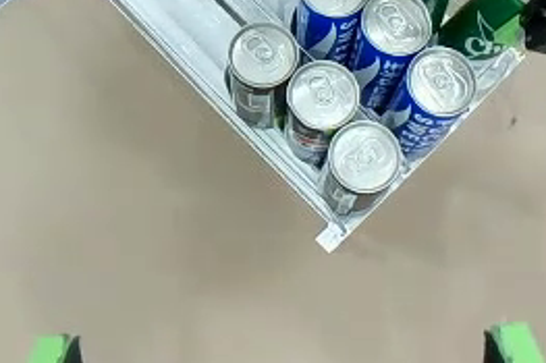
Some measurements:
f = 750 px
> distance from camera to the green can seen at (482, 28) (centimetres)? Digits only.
55.6
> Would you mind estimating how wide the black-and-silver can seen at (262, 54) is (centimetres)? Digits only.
4.5
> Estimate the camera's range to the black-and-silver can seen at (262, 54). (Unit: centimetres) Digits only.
53.9
